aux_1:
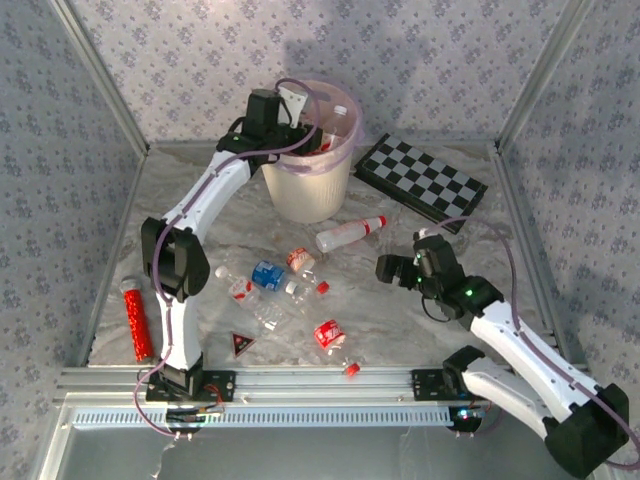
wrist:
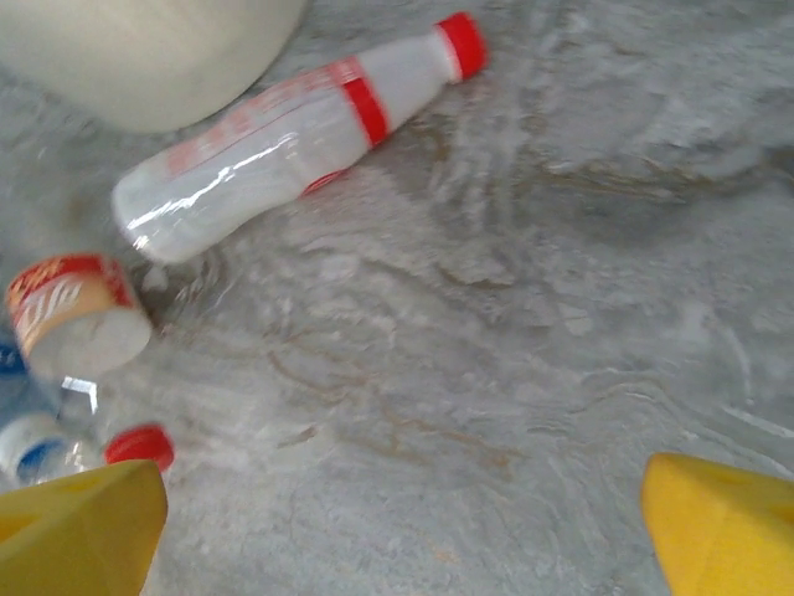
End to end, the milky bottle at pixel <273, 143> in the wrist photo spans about 0.21 m.
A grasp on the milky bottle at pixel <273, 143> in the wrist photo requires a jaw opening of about 0.05 m.
